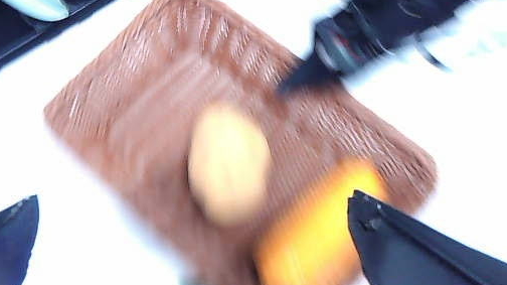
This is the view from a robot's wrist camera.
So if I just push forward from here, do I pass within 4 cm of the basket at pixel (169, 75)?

no

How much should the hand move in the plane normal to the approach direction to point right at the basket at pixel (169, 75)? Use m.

0.031 left / 0.072 down

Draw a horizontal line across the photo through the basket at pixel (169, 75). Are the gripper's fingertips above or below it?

below

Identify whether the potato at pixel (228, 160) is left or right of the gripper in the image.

right

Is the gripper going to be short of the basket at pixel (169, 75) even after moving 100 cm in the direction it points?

no

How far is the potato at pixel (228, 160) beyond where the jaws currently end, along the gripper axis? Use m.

0.256

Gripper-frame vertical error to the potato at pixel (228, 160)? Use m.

0.111 down

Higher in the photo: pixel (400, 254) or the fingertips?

the fingertips

